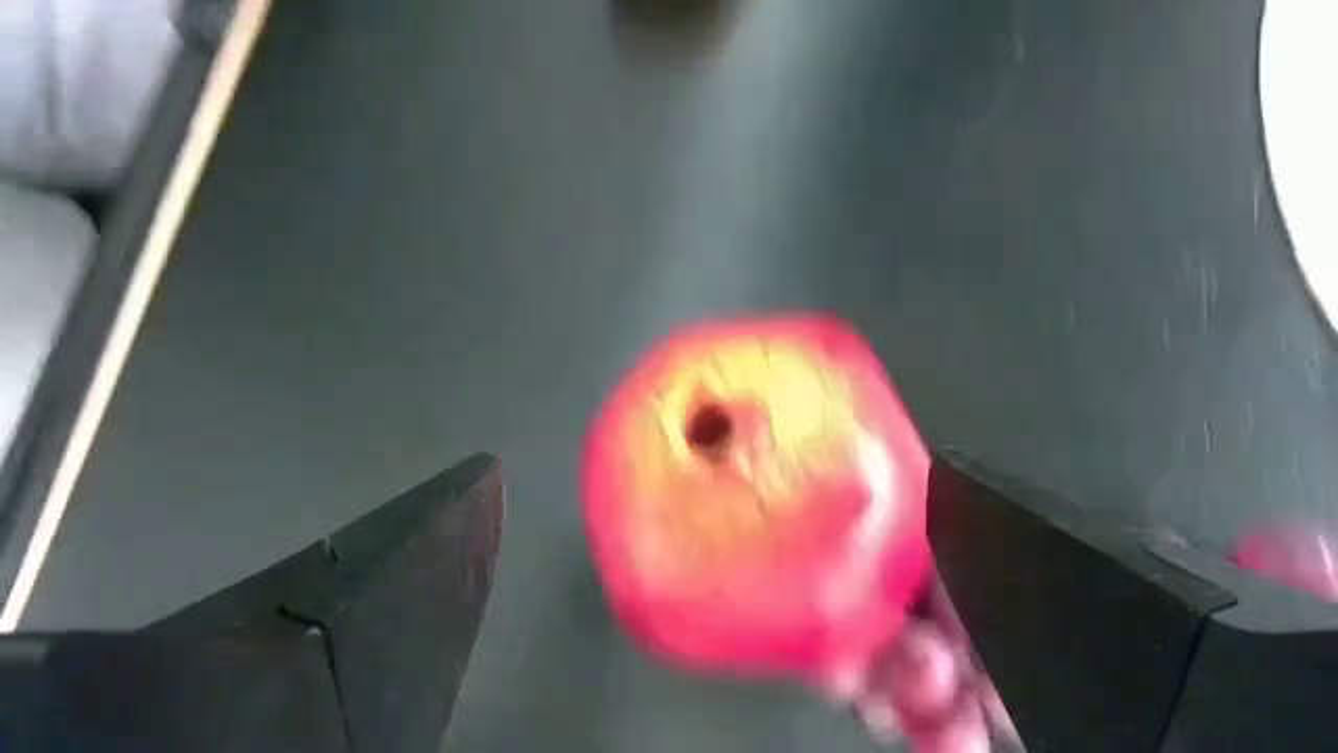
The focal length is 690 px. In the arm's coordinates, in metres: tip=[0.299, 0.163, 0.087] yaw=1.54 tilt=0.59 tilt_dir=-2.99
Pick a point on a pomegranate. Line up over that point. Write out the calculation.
Pomegranate: pixel (753, 492)
Spot straight below the gripper: (734, 494)
Offset right in the picture ~ 0.003 m
Offset up in the picture ~ 0.000 m
Picture right, in the arm's axes = (cos(yaw), sin(yaw)) = (cos(1.54), sin(1.54)) = (0.031, 1.000)
Picture up, in the arm's axes = (-sin(yaw), cos(yaw)) = (-1.000, 0.031)
Move = offset right * picture right + offset up * picture up = 0.003 * (0.031, 1.000) + 0.000 * (-1.000, 0.031) = (0.000, 0.003) m
New position = tip + move = (0.299, 0.163) + (0.000, 0.003) = (0.299, 0.166) m
Length of the move = sqrt(0.000**2 + 0.003**2) = 0.003 m
Lined up before moving (within 0.02 m)? 0.003 < 0.02, so yes
